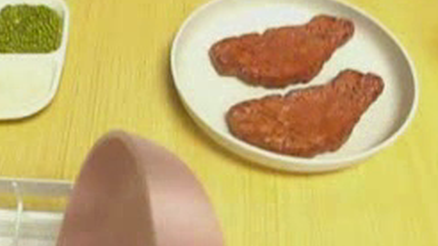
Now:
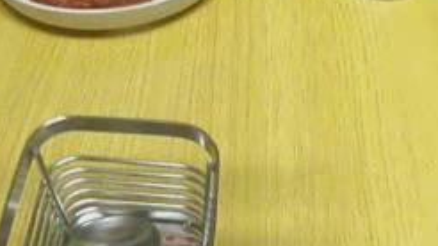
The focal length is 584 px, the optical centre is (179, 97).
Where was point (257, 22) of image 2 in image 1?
[437, 148]
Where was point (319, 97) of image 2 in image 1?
out of view
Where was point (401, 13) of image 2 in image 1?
out of view
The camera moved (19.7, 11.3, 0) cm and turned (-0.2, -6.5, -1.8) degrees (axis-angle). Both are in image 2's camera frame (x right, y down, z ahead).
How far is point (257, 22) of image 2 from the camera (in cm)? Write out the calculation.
Match in image 1: (437, 148)
Lens distortion: too large to triangulate
Depth by eye ~ 39.9 cm
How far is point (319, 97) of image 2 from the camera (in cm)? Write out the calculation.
Match in image 1: out of view, so can't triangulate
Depth by eye ~ 34.9 cm
